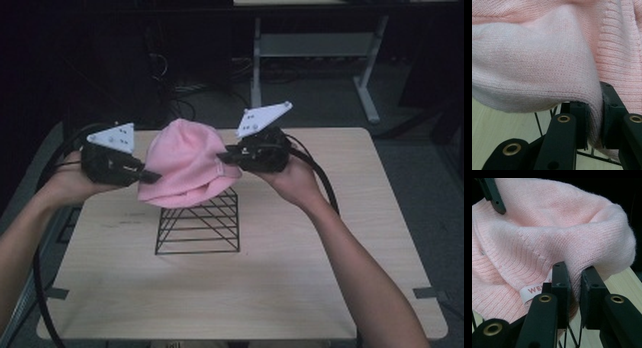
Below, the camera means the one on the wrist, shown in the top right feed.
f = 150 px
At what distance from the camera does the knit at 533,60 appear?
around 82 mm
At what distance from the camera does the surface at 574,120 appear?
around 69 mm
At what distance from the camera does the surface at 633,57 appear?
around 122 mm
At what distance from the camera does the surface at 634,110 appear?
around 113 mm
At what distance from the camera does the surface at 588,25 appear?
around 125 mm
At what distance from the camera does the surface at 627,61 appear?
around 117 mm
